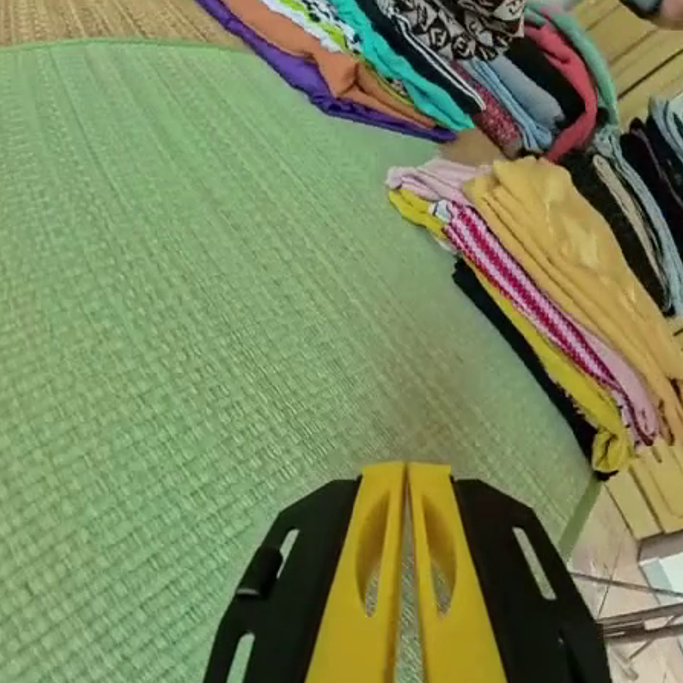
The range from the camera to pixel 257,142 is 48 centimeters.
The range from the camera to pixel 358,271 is 42 centimeters.
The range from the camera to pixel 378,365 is 35 centimeters.
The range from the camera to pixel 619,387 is 37 centimeters.
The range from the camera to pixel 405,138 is 72 centimeters.
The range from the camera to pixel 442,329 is 43 centimeters.
